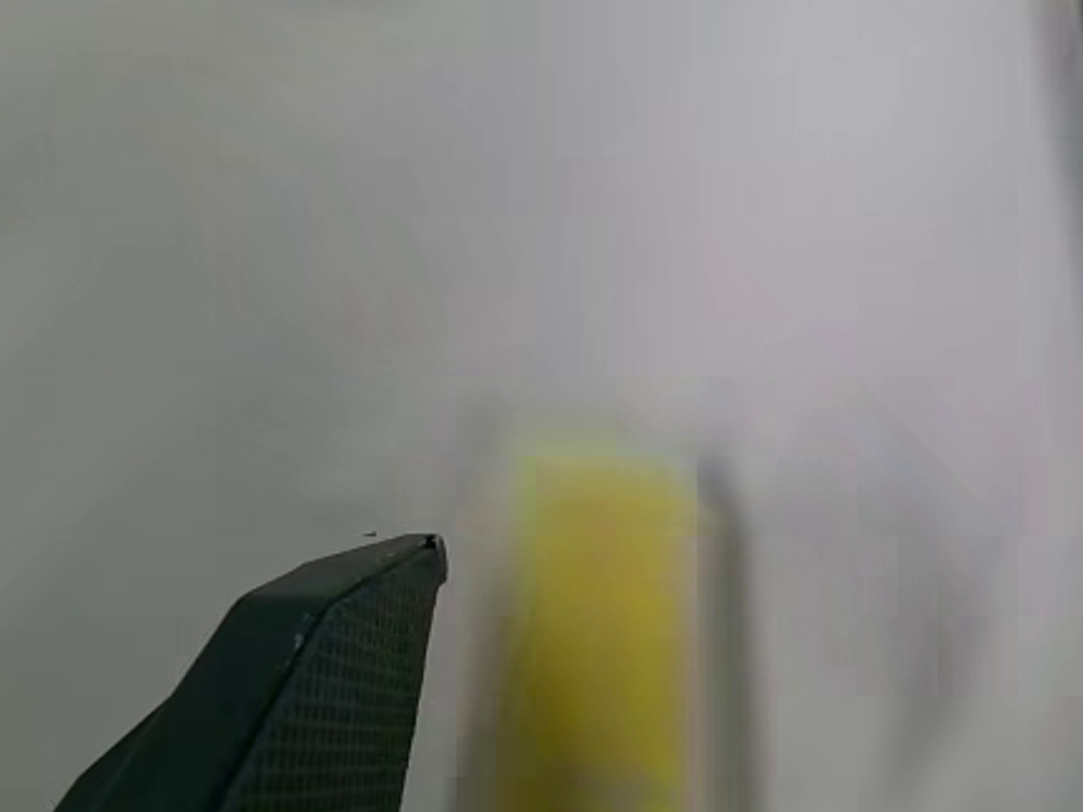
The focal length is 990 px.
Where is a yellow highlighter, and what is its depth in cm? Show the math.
Position in the image: (585, 745)
Edge pixels: (494, 774), (687, 778)
Size in pixels = sqrt((687 - 494)^2 + (778 - 774)^2) = 193 px
Real size: about 2.1 cm
Distance from the camera = focal length * real size / size in pixels = 990 * 2.1 / 193 = 10.8 cm
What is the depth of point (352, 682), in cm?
7.7
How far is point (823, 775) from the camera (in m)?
0.115
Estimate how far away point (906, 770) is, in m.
0.116
